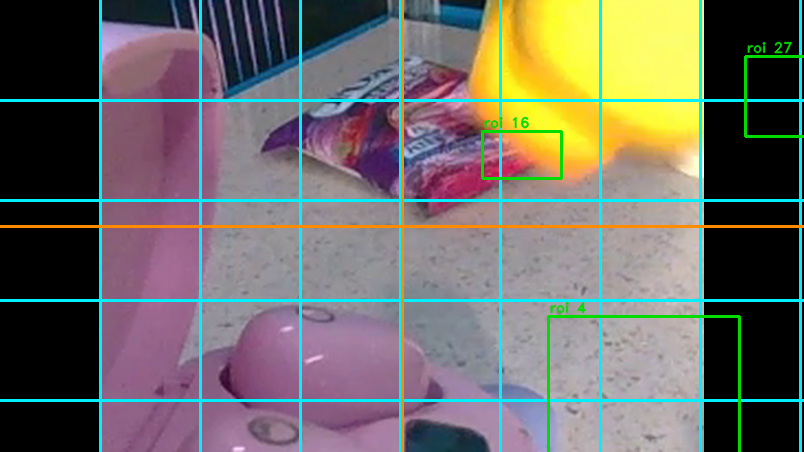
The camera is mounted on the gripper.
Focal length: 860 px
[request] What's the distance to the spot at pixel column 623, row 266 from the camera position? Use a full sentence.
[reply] The spot at pixel column 623, row 266 appears at a camera distance of 43.8 cm.
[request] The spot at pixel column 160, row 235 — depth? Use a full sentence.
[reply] The spot at pixel column 160, row 235 has a depth from the camera of 9.5 cm.
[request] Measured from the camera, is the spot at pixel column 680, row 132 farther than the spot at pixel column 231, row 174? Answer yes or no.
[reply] No.
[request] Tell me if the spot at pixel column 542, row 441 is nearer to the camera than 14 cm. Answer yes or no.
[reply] No.
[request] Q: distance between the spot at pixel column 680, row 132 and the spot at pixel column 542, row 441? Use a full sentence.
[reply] The direct distance between the spot at pixel column 680, row 132 and the spot at pixel column 542, row 441 works out to 25.6 cm.
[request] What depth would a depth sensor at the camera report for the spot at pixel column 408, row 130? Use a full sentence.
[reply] The spot at pixel column 408, row 130 sits 51.3 cm from the camera.
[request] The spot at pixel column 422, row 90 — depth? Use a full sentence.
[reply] The distance between the lens and the spot at pixel column 422, row 90 is 54.7 cm.
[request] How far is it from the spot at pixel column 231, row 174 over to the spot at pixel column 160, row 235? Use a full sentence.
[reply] The straight-line distance between the spot at pixel column 231, row 174 and the spot at pixel column 160, row 235 is 46.8 cm.
